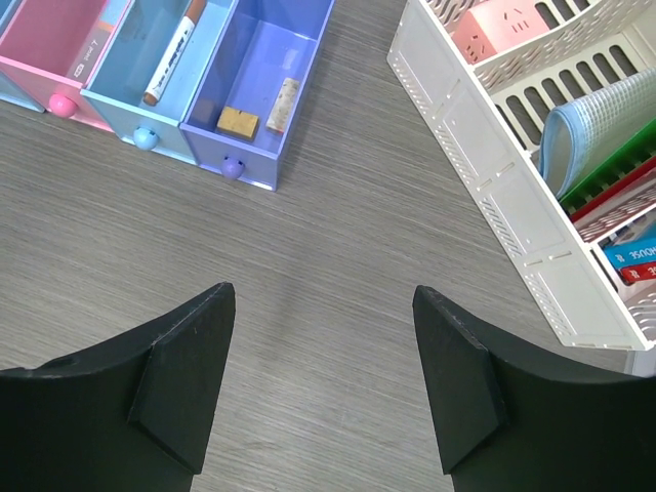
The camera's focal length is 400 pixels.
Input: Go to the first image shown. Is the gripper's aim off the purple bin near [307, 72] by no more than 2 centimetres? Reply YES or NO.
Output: NO
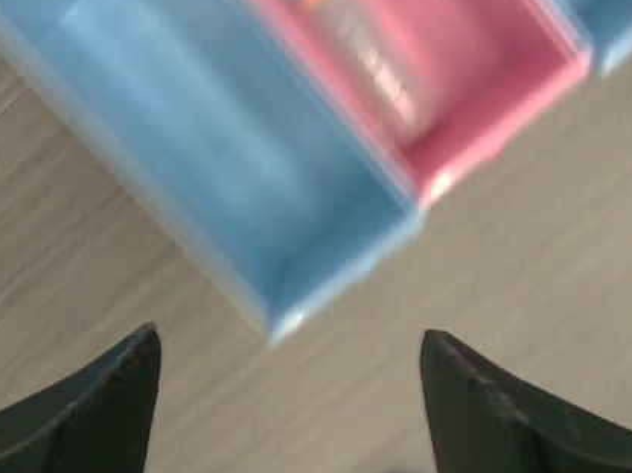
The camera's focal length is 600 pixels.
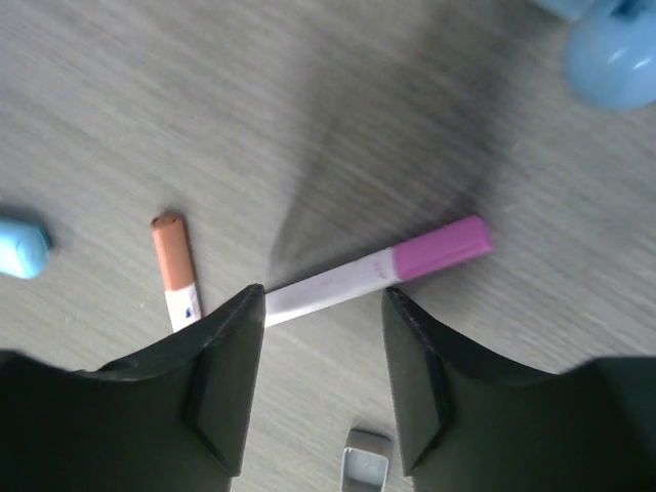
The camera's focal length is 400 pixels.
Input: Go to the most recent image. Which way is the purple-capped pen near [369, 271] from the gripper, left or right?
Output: right
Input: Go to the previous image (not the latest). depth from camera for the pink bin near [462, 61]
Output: 26.9 centimetres
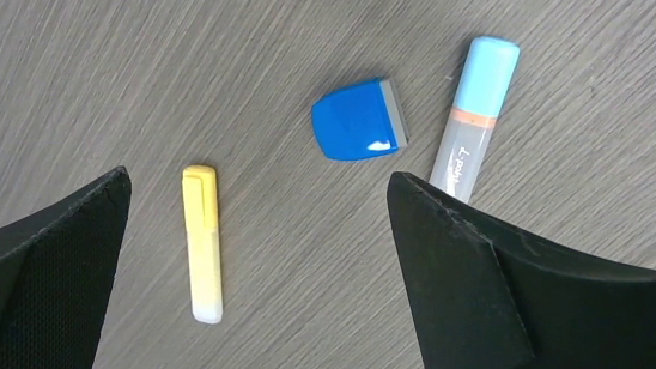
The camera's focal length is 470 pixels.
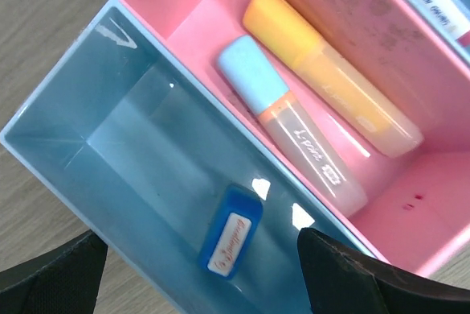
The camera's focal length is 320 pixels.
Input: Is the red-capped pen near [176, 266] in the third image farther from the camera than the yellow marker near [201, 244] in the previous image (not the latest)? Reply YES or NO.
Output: NO
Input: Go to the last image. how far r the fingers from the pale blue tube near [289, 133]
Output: 7.2 centimetres
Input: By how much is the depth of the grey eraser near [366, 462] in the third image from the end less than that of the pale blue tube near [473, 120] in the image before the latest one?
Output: 3.9 centimetres
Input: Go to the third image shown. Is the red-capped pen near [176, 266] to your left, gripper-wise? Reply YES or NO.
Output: YES
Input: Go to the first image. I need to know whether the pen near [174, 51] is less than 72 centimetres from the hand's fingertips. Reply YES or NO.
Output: YES
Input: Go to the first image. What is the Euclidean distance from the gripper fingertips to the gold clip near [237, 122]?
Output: 25.7 centimetres
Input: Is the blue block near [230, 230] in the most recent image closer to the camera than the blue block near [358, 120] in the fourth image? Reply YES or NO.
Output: YES
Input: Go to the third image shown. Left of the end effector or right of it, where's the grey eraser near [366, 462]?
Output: right
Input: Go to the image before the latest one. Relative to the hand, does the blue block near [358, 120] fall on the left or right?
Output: right
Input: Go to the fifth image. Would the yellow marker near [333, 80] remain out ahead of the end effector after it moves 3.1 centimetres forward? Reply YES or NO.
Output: YES
